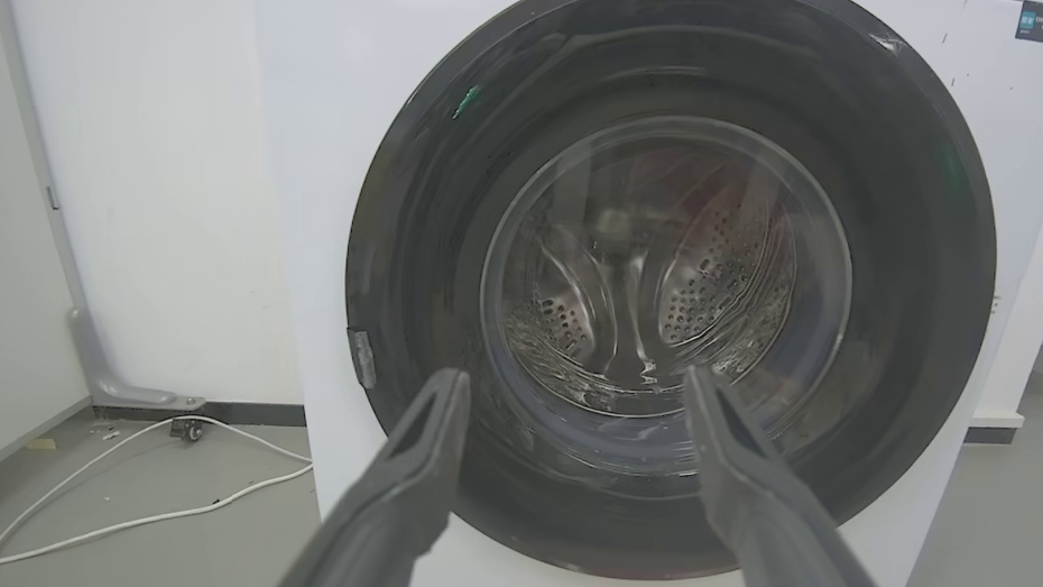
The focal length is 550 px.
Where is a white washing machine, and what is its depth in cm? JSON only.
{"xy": [638, 171], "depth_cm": 43.3}
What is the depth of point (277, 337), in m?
1.07
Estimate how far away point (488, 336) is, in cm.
47.6
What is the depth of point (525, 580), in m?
0.56
